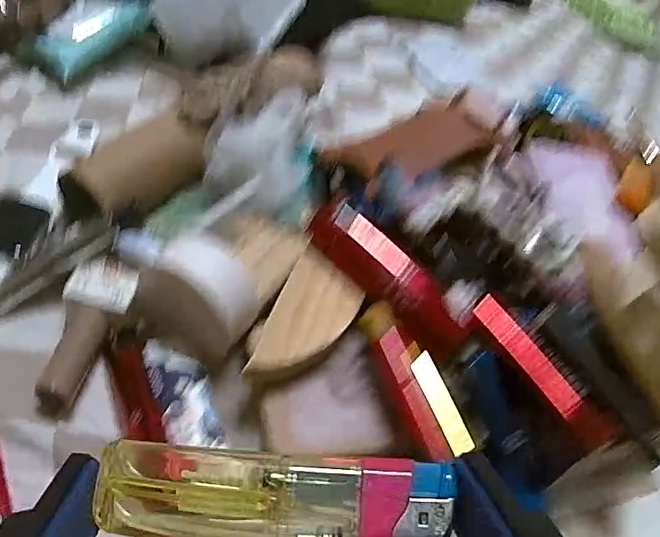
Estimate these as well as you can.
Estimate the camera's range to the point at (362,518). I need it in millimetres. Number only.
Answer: 97
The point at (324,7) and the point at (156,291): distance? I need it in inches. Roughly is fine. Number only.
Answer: 13
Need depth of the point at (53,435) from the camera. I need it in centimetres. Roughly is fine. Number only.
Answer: 17
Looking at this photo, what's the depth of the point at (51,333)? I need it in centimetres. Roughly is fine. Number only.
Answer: 19
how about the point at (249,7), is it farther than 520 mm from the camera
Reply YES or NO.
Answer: NO
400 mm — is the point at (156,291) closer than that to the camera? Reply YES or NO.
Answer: YES
